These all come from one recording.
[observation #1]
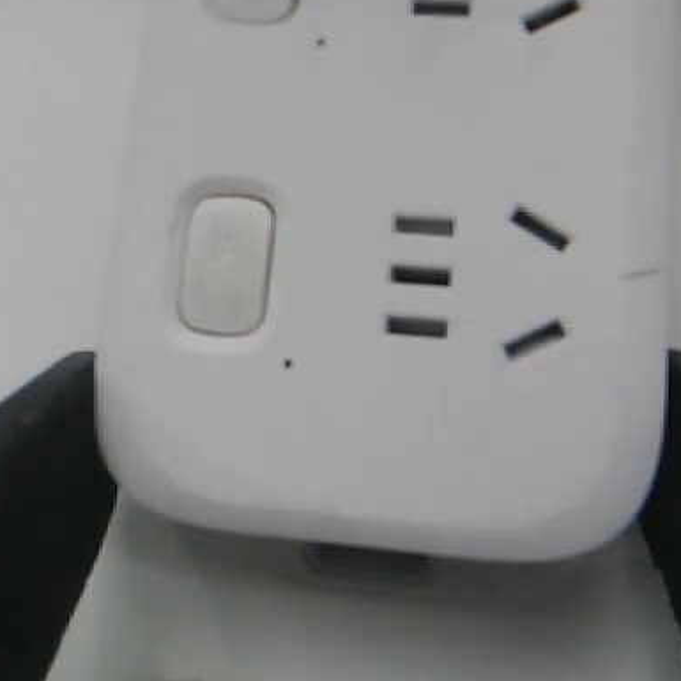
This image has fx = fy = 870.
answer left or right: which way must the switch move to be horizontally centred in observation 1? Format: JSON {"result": "right"}
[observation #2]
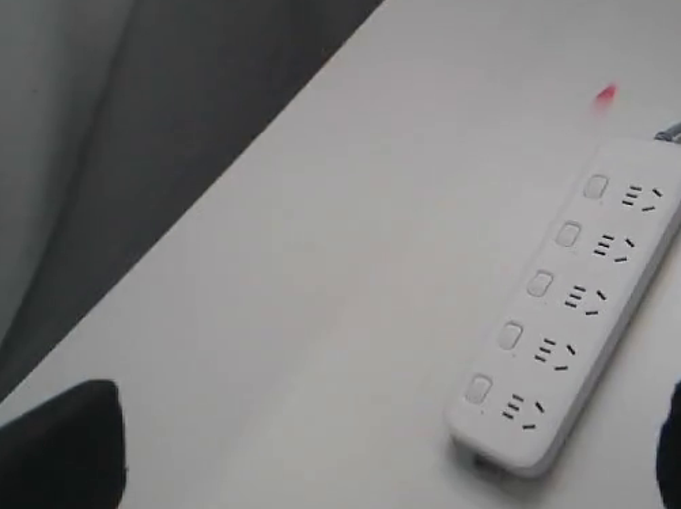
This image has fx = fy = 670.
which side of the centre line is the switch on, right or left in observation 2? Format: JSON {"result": "right"}
